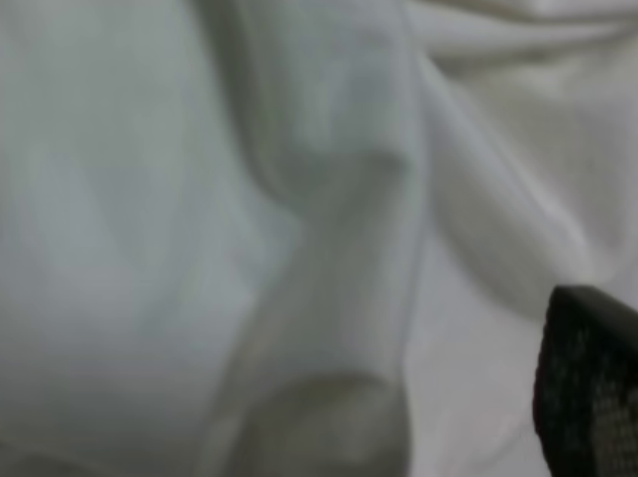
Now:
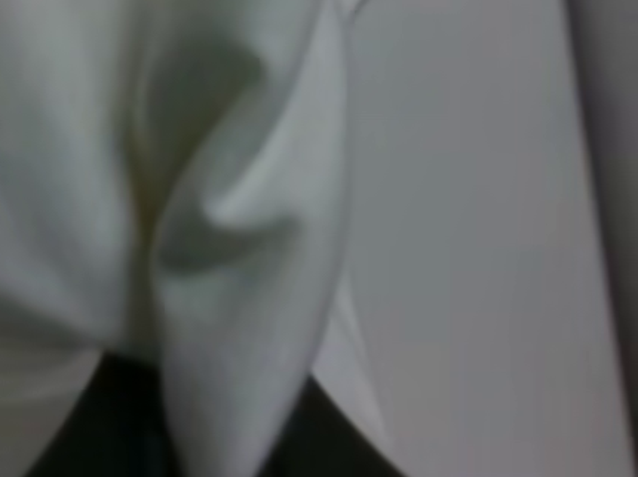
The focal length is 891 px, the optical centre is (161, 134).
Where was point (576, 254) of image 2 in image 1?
out of view
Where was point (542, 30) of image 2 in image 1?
out of view
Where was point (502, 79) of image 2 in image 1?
out of view
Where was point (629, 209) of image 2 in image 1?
out of view
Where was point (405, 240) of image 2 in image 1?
out of view
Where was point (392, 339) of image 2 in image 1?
out of view
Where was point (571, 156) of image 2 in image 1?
out of view
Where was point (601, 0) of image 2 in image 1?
out of view
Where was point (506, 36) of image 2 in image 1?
out of view
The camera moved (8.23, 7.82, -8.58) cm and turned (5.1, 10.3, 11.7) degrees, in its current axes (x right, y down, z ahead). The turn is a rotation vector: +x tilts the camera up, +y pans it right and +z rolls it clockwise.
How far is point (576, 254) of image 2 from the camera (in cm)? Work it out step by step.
Same point in image 1: out of view, so can't triangulate
Depth ≈ 45.9 cm
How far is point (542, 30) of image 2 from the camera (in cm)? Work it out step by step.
Same point in image 1: out of view, so can't triangulate
Depth ≈ 43.3 cm
